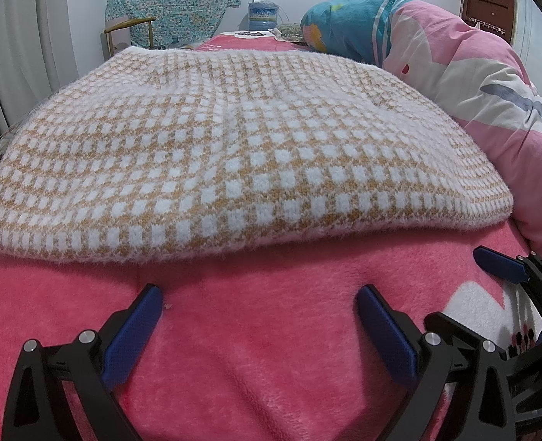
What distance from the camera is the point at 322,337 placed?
8.8 centimetres

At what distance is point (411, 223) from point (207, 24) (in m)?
2.525

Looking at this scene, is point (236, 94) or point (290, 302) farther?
point (236, 94)

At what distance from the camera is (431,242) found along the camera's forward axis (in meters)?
0.124

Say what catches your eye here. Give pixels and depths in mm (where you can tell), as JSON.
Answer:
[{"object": "pink fleece blanket", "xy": [256, 330], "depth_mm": 88}, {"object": "water jug", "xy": [264, 13]}, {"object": "fuzzy tan-and-white checked sweater", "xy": [225, 156], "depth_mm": 102}, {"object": "chair", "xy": [131, 24]}]

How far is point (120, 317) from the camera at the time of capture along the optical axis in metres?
0.070

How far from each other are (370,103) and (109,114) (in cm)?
21.4

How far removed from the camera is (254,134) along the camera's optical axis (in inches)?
4.34

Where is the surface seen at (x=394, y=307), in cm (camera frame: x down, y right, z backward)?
(4.2, 6.2, -10.0)

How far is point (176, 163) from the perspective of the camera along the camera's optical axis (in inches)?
4.12

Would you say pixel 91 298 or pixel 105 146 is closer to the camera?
pixel 91 298

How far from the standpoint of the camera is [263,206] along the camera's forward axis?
0.091 meters

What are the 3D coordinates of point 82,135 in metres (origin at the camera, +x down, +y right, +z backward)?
(-0.051, -0.112, -0.101)

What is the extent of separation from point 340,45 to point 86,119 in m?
0.609

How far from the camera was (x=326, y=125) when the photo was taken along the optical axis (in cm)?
11.9

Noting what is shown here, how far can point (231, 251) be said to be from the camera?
0.317 feet

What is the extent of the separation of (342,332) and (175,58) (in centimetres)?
27.5
